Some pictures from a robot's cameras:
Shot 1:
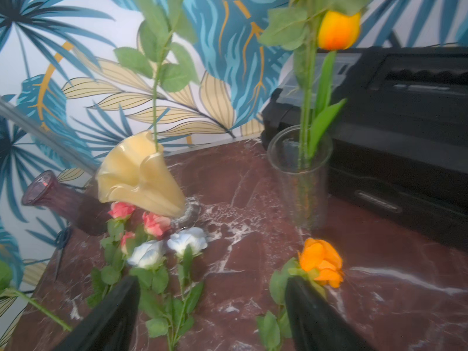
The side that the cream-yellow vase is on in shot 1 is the left.
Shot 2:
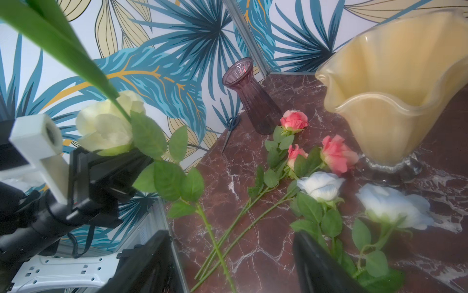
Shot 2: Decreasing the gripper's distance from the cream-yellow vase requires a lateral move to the right.
